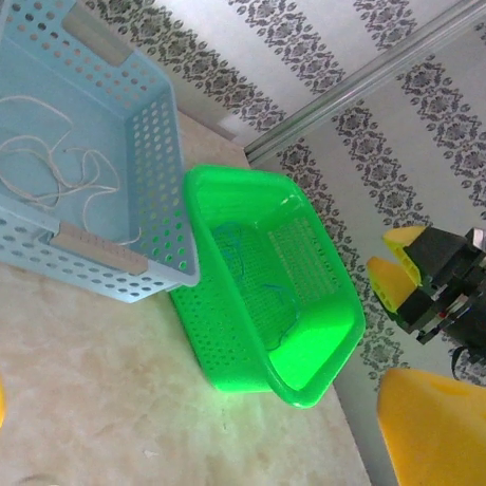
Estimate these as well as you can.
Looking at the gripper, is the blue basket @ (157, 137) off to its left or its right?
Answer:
Compared with the jaws, the blue basket @ (157, 137) is off to the left.
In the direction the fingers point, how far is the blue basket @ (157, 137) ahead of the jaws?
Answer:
Along where the gripper points, the separation between its tips and the blue basket @ (157, 137) is 0.416 metres.
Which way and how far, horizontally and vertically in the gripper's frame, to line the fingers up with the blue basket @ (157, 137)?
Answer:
The alignment correction needed for the blue basket @ (157, 137) in the tool frame is 0.038 metres to the left and 0.038 metres down.
